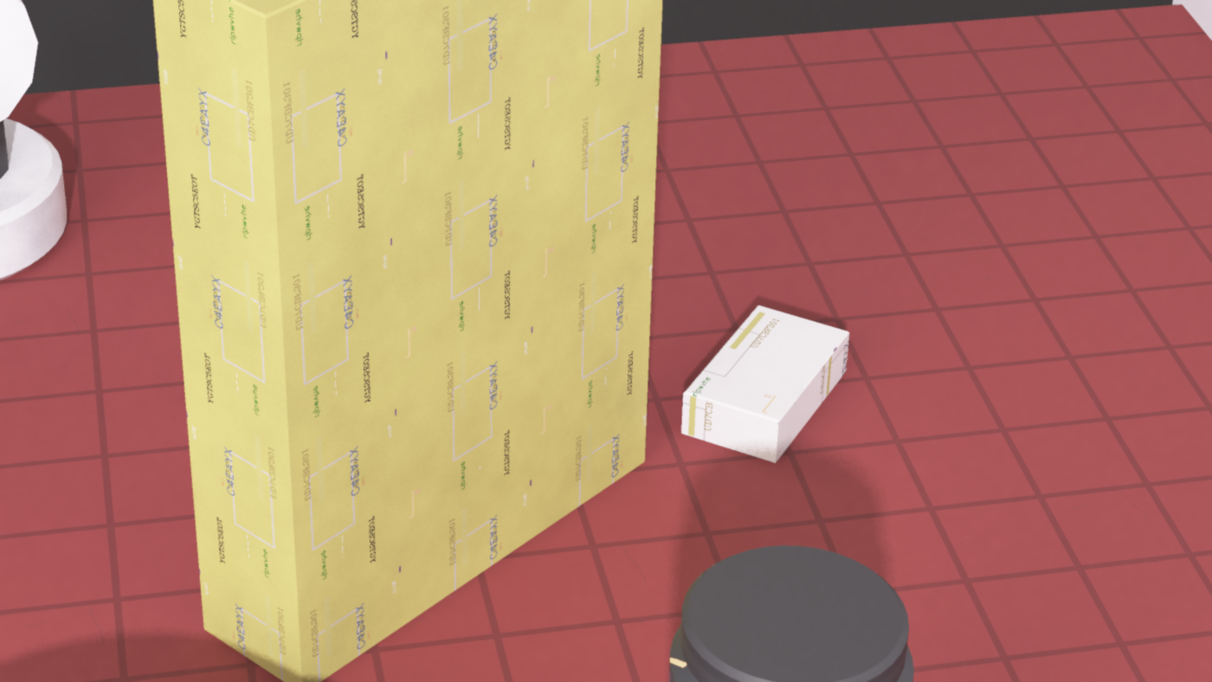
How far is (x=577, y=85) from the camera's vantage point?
38.73 inches

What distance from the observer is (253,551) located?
0.98 meters

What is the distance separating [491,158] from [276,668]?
21.1cm

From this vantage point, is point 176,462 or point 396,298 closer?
point 396,298

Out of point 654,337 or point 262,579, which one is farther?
point 654,337

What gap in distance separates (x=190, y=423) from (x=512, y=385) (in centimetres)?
12.8

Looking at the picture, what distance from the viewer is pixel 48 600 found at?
41.10 inches

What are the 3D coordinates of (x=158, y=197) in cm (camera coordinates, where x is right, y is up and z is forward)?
(-21.6, 6.9, 129.3)

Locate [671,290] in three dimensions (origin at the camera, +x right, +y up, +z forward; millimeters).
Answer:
(30, 23, 1236)

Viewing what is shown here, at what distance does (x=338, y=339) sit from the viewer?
0.93 metres

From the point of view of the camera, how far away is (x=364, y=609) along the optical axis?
101.1 cm

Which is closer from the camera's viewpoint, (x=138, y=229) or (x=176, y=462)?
(x=176, y=462)

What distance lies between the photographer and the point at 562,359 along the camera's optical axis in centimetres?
104.7

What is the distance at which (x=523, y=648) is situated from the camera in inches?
40.42

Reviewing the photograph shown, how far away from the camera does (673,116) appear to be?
1370mm

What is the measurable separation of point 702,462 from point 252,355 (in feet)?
0.86

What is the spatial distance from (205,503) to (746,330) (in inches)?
11.16
